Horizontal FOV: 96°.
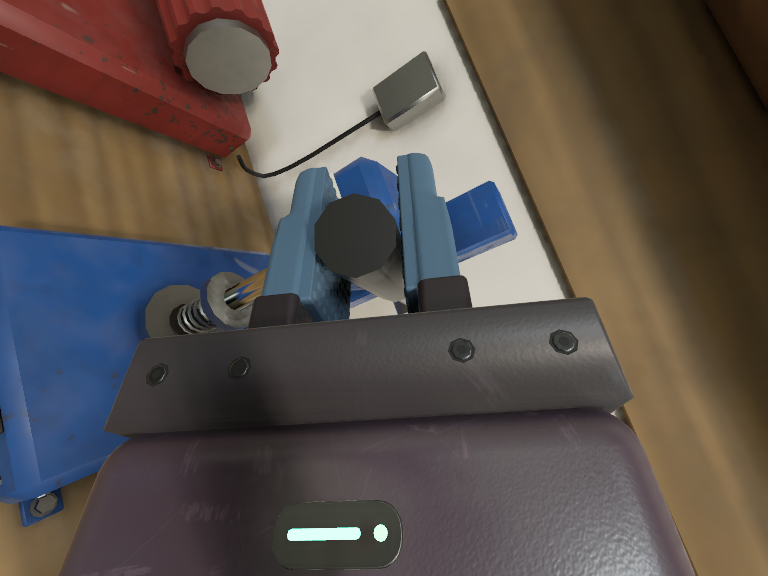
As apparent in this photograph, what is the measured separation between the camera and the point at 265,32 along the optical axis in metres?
0.465

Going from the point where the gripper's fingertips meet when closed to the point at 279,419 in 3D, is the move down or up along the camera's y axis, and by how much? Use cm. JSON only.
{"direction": "down", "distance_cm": 5.4}

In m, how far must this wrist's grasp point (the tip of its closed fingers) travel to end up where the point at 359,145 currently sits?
0.544

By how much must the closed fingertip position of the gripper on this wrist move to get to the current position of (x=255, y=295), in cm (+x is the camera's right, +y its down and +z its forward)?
(-11.5, 3.8, 19.5)

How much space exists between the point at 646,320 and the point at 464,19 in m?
0.500

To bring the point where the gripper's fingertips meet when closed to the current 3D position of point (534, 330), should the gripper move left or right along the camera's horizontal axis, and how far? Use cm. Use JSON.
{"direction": "right", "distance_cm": 3.2}

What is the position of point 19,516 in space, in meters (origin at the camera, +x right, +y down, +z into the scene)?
(-0.296, 0.186, 0.282)

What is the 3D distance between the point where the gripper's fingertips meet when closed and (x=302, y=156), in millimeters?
613

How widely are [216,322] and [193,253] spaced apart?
15.5 cm

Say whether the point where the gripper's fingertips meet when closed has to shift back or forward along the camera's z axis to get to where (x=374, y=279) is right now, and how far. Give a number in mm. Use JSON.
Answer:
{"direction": "back", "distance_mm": 30}

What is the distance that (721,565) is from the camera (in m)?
0.408

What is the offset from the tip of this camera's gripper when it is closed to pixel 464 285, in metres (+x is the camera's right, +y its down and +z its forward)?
(0.022, 0.030, -0.050)

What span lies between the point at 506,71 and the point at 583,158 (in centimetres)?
17.0

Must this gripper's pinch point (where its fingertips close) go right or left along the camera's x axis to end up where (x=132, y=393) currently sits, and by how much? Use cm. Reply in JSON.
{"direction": "left", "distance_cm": 4.6}

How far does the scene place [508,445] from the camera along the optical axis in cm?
5.3

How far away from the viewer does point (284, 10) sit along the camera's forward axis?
689 millimetres

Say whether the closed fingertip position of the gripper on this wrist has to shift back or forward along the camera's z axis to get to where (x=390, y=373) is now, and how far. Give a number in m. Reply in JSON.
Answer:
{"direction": "back", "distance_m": 0.065}

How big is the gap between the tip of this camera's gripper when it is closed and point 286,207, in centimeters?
61.3

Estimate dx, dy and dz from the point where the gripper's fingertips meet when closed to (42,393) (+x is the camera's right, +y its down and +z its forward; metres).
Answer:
(-0.260, 0.113, 0.141)

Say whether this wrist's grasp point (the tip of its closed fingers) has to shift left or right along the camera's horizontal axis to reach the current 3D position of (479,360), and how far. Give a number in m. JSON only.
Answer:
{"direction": "right", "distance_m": 0.021}
